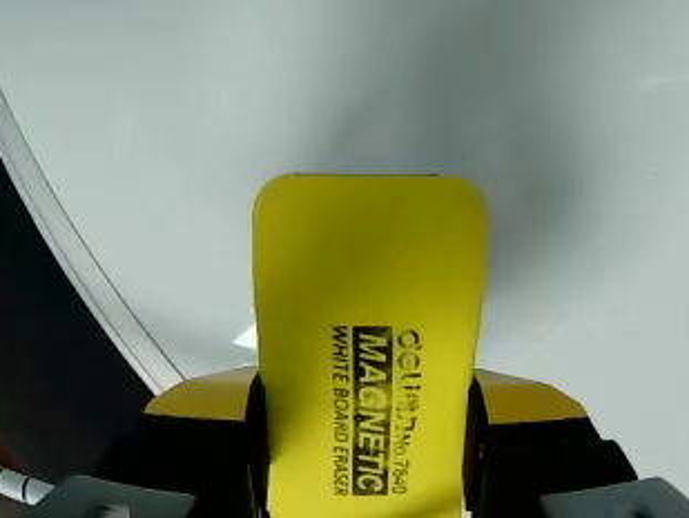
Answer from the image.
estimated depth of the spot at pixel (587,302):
164 millimetres.
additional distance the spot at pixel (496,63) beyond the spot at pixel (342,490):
48 millimetres.
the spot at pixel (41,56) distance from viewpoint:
161 millimetres.
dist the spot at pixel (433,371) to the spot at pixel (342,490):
37 millimetres.
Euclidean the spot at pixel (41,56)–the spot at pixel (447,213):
186 millimetres.
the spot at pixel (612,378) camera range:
169 millimetres.
